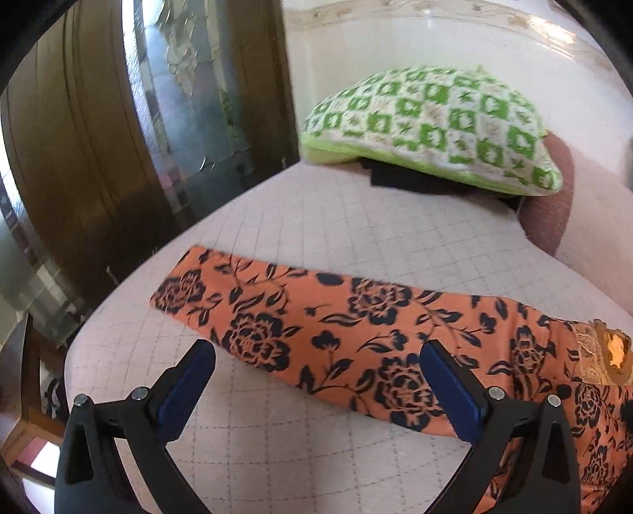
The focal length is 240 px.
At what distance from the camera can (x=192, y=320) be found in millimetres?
247

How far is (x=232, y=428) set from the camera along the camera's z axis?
0.566 feet

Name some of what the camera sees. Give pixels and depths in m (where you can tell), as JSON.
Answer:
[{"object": "pale quilted bed cover", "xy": [336, 222], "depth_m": 0.376}, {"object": "green-and-white checked pillow", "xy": [431, 122], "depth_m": 0.294}, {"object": "cuff", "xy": [178, 285], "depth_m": 0.283}, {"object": "brown bolster", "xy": [550, 205]}]

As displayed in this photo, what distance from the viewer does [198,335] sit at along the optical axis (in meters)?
0.24

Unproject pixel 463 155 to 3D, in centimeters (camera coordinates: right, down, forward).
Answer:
(22.5, -17.9, 29.2)

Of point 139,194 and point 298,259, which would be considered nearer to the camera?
point 298,259

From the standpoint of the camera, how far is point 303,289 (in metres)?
0.28

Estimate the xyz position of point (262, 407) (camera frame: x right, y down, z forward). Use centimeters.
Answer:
(-4.7, 11.9, 18.8)

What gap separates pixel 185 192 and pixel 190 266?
52.2 cm

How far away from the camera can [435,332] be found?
220 mm

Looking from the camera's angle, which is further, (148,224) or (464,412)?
(148,224)

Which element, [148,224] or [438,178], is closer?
[438,178]

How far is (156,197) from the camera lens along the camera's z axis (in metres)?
0.60

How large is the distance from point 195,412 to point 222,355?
0.223ft

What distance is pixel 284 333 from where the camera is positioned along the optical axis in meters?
0.23

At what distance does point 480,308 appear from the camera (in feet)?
0.74

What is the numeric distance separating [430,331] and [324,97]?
3.173 ft

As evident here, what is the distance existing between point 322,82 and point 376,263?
0.87m
